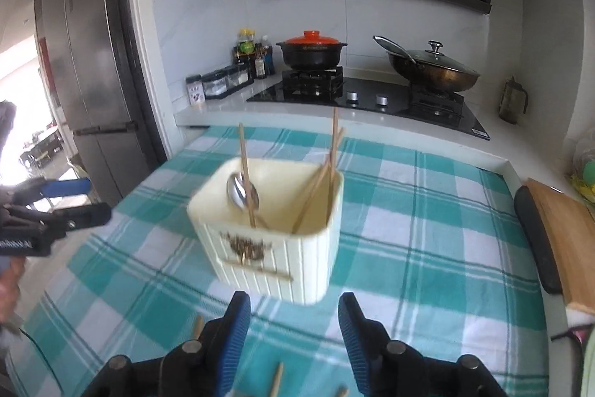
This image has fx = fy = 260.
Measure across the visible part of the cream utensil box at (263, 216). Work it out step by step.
Actual size ≈ 17.6 cm
Opposite edges: (256, 292), (269, 159)
Size in pixels = √((269 − 256)² + (292 − 159)²) = 134 px
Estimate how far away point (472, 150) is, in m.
0.50
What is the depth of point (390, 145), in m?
0.58
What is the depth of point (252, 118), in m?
0.69
